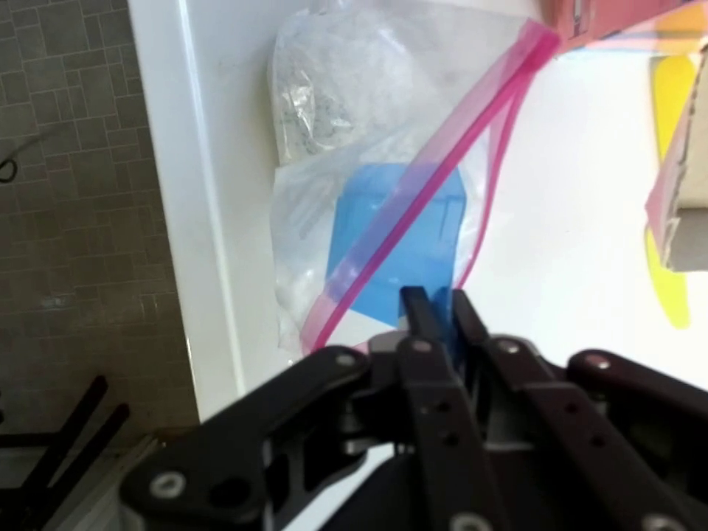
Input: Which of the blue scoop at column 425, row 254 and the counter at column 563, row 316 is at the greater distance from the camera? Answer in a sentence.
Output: Ranking the blue scoop at column 425, row 254 and the counter at column 563, row 316 by depth, the farther comes out as the counter.
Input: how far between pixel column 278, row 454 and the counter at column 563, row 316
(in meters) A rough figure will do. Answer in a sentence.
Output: Pixel column 278, row 454 and the counter at column 563, row 316 are 0.33 meters apart.
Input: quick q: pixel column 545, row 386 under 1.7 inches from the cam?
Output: No.
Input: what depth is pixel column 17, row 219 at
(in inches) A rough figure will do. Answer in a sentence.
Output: Pixel column 17, row 219 appears at a camera distance of 53 inches.
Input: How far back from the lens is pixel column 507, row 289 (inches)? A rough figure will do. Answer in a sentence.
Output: Pixel column 507, row 289 lies at roughly 15 inches from the camera.
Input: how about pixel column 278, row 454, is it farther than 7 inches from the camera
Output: No.
